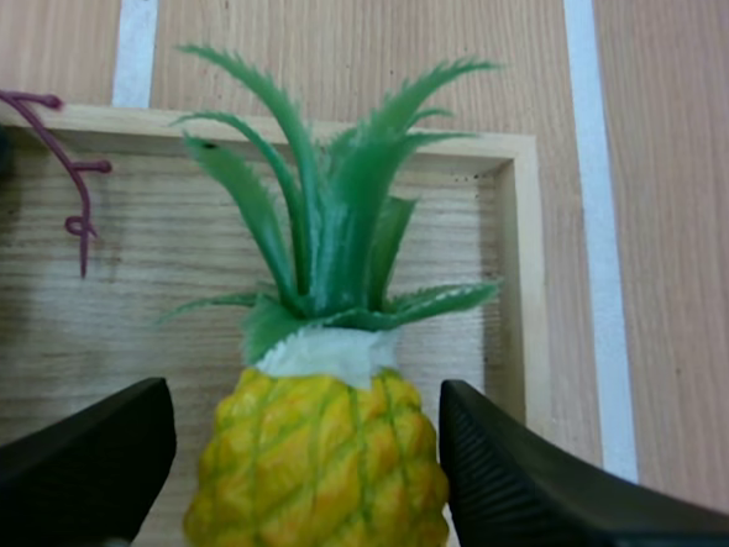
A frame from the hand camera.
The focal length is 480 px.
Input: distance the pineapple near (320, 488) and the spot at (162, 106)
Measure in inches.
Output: Close to 5.3 inches.
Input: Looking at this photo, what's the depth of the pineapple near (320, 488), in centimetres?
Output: It's roughly 7.9 centimetres from the lens.
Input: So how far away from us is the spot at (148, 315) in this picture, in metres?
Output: Around 0.140 metres.
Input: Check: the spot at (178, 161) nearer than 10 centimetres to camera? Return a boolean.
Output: False
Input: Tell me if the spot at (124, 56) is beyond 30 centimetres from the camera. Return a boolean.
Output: False
